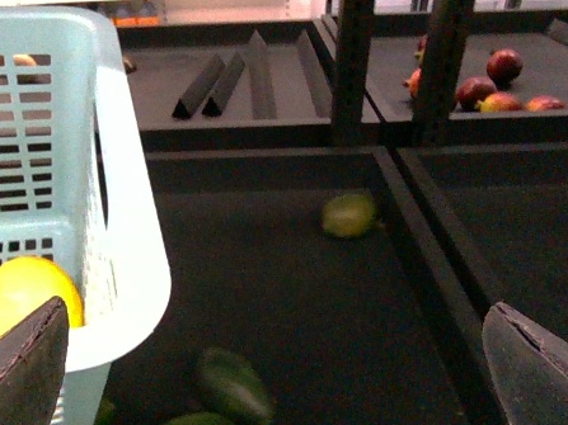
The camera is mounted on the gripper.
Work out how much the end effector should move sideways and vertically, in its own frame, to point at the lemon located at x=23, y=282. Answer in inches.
left by 5.7 and down by 5.4

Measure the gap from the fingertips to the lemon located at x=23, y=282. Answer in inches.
10.6

